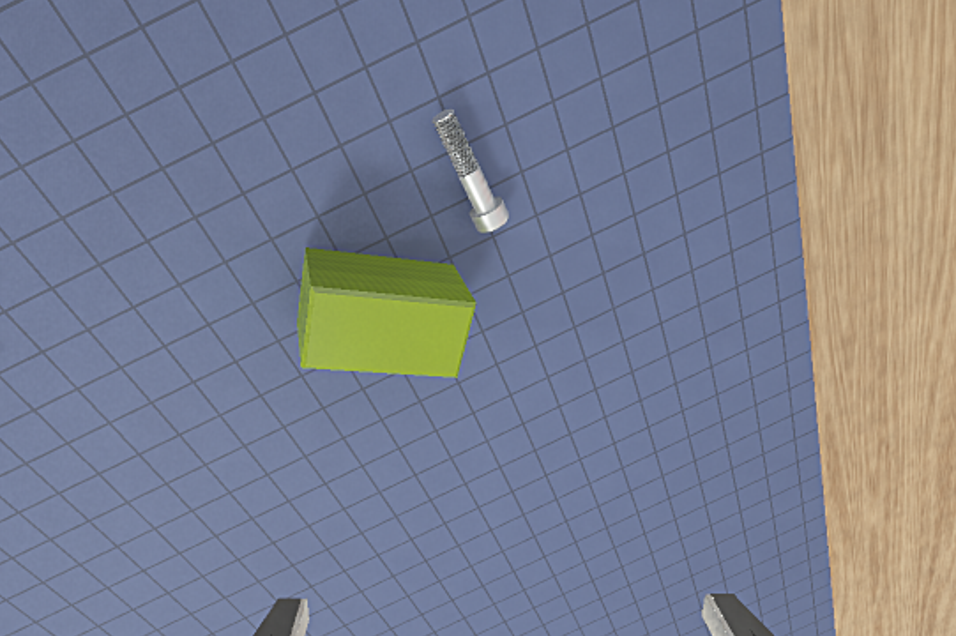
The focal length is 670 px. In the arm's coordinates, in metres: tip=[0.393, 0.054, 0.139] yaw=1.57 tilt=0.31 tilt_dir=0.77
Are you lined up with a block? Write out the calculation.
Block: pixel (382, 315)
Where the gripper would land: (392, 301)
Gap right in the image ≈ -0.004 m
Gap up in the image ≈ -0.005 m
Image right, in the arm's axes = (cos(yaw), sin(yaw)) = (cos(1.57), sin(1.57)) = (0.001, 1.000)
Image up, in the arm's axes = (-sin(yaw), cos(yaw)) = (-1.000, 0.001)
Move = gap right × image right + gap up × image up = -0.004 × (0.001, 1.000) + (-0.005) × (-1.000, 0.001) = (0.005, -0.004) m
Goal = tip + move = (0.393, 0.054) + (0.005, -0.004) = (0.398, 0.050) m
Distance to move = √(0.005² + (-0.004)²) = 0.006 m
Lined up (within 0.02 m)? 0.006 < 0.02, so yes
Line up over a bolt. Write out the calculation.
Bolt: pixel (470, 174)
Where the gripper would land: (392, 301)
Gap right in the image ≈ 0.031 m
Gap up in the image ≈ 0.031 m
Image right, in the arm's axes = (cos(yaw), sin(yaw)) = (cos(1.57), sin(1.57)) = (0.001, 1.000)
Image up, in the arm's axes = (-sin(yaw), cos(yaw)) = (-1.000, 0.001)
Move = gap right × image right + gap up × image up = 0.031 × (0.001, 1.000) + 0.031 × (-1.000, 0.001) = (-0.031, 0.031) m
Goal = tip + move = (0.393, 0.054) + (-0.031, 0.031) = (0.362, 0.085) m
Distance to move = √((-0.031)² + 0.031²) = 0.044 m
Lined up already (within 0.02 m)? 0.044 ≥ 0.02, so no
